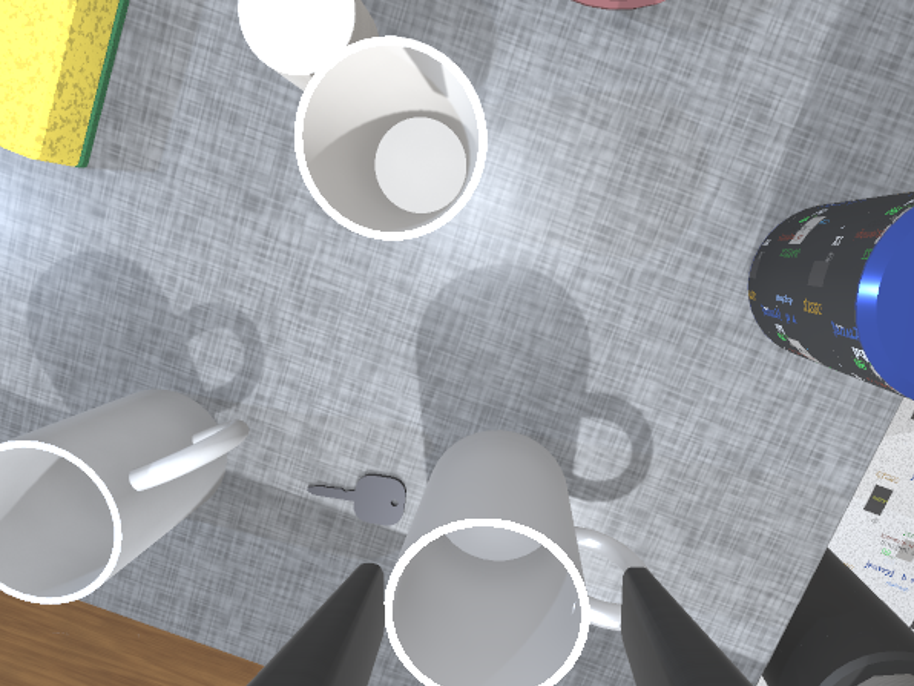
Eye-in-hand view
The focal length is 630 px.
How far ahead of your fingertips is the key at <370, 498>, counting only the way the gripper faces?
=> approx. 19.5 centimeters
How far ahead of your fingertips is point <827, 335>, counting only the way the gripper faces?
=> approx. 10.8 centimeters
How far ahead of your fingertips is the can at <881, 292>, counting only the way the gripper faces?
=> approx. 7.9 centimeters
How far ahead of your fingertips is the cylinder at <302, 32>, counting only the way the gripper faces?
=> approx. 14.7 centimeters
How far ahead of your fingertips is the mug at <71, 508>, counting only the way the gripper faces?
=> approx. 16.4 centimeters
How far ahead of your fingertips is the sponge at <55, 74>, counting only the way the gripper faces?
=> approx. 16.2 centimeters
